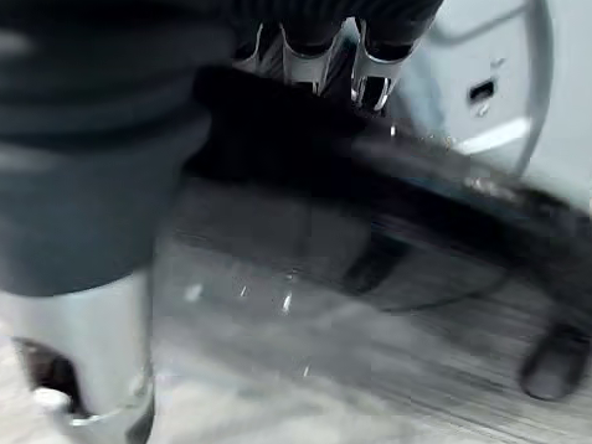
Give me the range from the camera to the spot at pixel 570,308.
The spot at pixel 570,308 sits about 17.9 centimeters away.
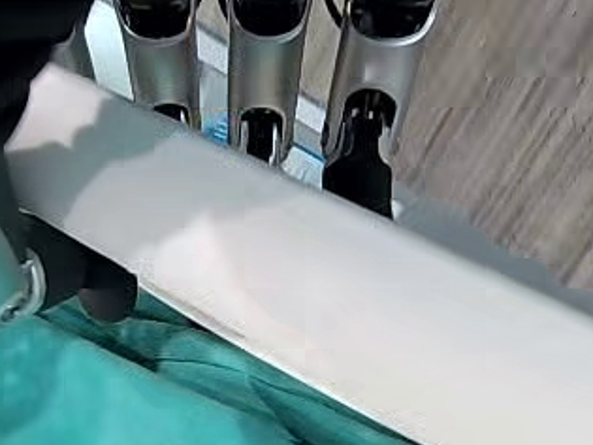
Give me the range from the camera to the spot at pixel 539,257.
The spot at pixel 539,257 sits about 87.1 centimeters away.
